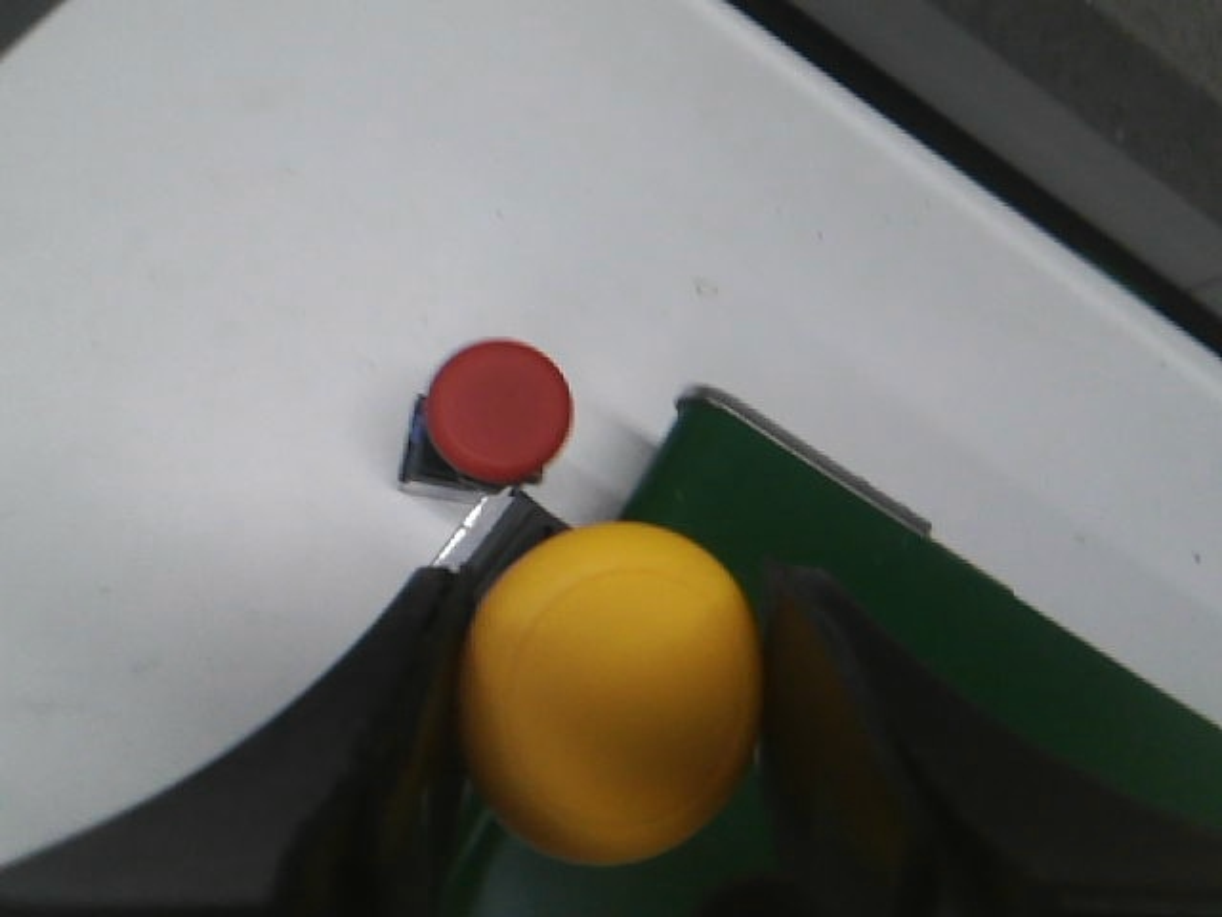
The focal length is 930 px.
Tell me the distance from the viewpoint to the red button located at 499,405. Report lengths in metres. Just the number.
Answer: 0.238
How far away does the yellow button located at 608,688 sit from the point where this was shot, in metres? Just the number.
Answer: 0.104
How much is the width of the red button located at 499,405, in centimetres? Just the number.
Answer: 3.6
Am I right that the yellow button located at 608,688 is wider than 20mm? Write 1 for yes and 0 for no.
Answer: 1
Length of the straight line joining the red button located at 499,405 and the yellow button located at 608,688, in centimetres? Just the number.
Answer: 14.1
